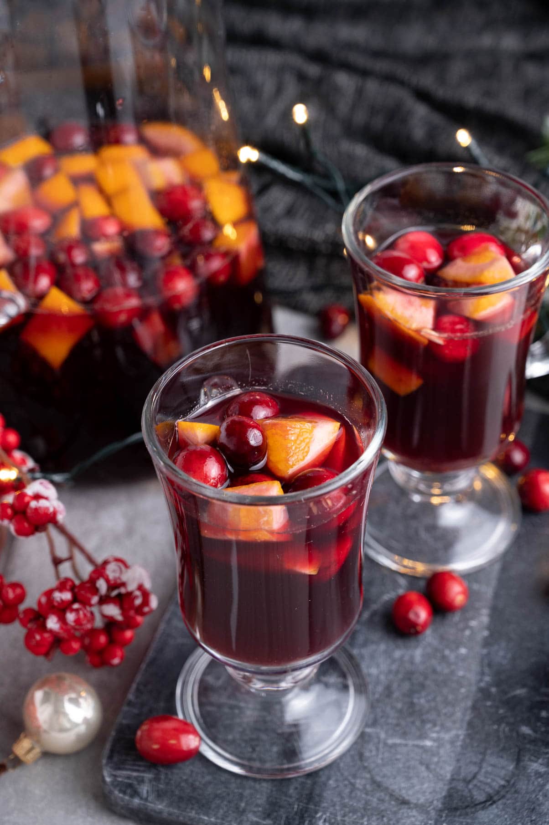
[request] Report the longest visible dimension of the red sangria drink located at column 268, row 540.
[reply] 6in
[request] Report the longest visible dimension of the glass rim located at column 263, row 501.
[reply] 3in
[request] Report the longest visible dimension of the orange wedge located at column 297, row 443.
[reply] 1in
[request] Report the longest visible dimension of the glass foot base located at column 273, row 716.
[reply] 3in
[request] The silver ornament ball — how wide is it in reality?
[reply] 1in
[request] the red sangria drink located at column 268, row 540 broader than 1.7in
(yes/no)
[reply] Yes
